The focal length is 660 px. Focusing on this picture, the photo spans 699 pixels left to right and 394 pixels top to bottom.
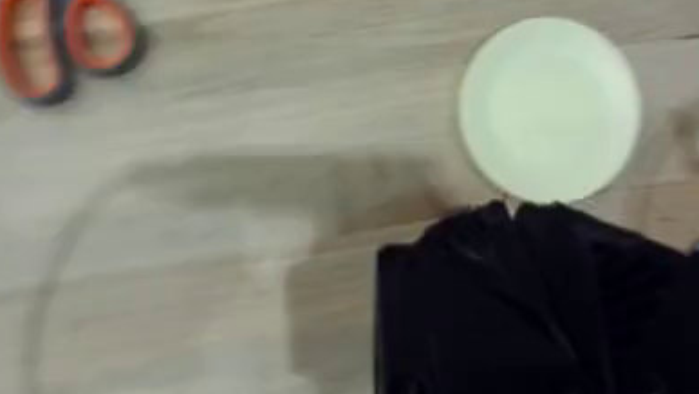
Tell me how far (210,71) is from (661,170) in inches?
11.35

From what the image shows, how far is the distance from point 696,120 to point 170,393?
36.3 cm

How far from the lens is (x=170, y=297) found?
0.38 meters

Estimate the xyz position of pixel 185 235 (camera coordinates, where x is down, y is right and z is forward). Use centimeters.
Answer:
(2.2, -9.4, 38.1)

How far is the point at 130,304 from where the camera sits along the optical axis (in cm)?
37.5

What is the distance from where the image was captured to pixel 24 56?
375 mm

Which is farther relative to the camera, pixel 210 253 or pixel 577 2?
pixel 577 2

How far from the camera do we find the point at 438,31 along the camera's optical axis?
0.40 metres

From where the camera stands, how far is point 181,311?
378 mm

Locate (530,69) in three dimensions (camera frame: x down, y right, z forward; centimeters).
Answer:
(-8.0, 11.3, 40.7)

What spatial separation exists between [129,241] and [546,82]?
268mm

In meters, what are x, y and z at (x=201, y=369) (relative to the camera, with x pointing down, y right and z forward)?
(0.097, -0.083, 0.378)

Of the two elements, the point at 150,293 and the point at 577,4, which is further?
the point at 577,4

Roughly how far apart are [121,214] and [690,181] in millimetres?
351

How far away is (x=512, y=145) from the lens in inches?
15.92

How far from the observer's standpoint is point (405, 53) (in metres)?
0.40

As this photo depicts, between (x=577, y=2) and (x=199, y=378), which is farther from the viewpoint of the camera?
(x=577, y=2)

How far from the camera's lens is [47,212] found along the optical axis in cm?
37.3

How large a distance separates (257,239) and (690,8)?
31.6 cm

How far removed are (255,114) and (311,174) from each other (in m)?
0.05

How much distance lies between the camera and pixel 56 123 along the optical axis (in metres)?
0.38
